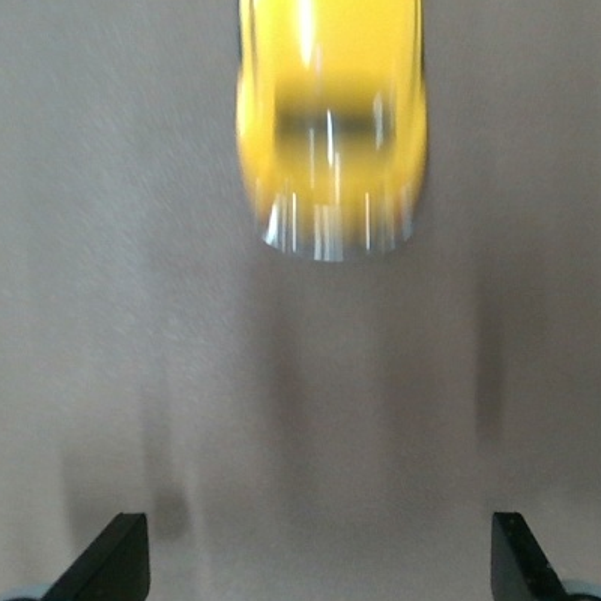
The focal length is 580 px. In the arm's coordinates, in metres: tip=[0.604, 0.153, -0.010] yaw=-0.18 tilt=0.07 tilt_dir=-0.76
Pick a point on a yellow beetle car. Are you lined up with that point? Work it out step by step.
Yellow beetle car: pixel (331, 89)
Going straight down, the gripper lands at: (321, 521)
Offset right in the image ≈ 0.006 m
Offset up in the image ≈ 0.114 m
Image right, in the arm's axes = (cos(yaw), sin(yaw)) = (cos(-0.18), sin(-0.18)) = (0.984, -0.179)
Image up, in the arm's axes = (-sin(yaw), cos(yaw)) = (0.179, 0.984)
Move = offset right * image right + offset up * image up = 0.006 * (0.984, -0.179) + 0.114 * (0.179, 0.984) = (0.026, 0.111) m
New position = tip + move = (0.604, 0.153) + (0.026, 0.111) = (0.630, 0.264) m
Length of the move = sqrt(0.026^2 + 0.111^2) = 0.114 m
Lined up (within 0.02 m)? 0.114 >= 0.02, so no
